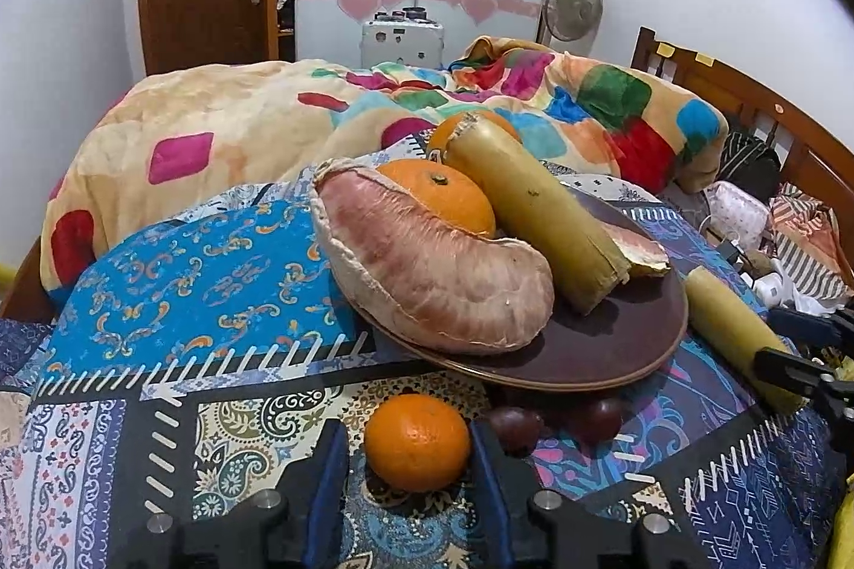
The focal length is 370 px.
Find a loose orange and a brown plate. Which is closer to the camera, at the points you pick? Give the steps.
Loose orange: pixel (417, 441), depth ~ 10.3 cm
Brown plate: pixel (608, 333), depth ~ 15.8 cm
Comparison: 10.3 < 15.8
Answer: loose orange
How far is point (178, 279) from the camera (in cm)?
18.4
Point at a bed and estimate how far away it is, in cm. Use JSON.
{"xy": [215, 284], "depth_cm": 18.2}
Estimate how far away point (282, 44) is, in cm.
137.8
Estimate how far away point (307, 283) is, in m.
0.18
